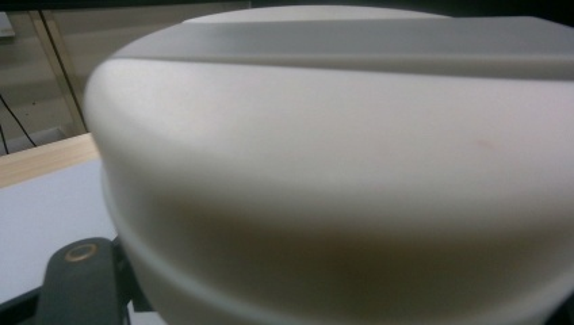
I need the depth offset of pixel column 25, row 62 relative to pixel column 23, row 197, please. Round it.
Pixel column 25, row 62 is 80 centimeters farther back.

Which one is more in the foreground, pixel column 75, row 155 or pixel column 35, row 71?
I'd say pixel column 75, row 155.

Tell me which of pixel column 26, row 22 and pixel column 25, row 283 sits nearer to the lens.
Going with pixel column 25, row 283.

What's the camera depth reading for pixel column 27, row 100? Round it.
Somewhere near 107 centimeters.

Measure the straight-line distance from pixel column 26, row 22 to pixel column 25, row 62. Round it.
13 centimeters

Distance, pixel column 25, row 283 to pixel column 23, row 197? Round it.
Around 9 centimeters.

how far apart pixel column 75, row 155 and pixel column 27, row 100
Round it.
approx 107 centimeters

